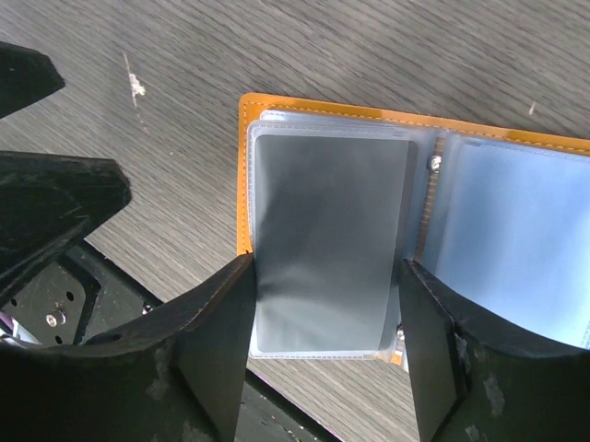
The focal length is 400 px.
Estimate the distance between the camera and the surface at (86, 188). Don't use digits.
one hundred two millimetres
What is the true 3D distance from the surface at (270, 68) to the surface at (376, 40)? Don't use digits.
forty-four millimetres
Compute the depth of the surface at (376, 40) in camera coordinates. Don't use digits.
one hundred thirty-eight millimetres
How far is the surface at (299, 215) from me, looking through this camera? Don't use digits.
one hundred thirty-three millimetres
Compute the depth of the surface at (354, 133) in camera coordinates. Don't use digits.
one hundred twenty-four millimetres
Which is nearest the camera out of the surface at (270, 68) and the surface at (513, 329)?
the surface at (513, 329)
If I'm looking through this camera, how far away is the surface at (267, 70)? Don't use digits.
one hundred sixty millimetres
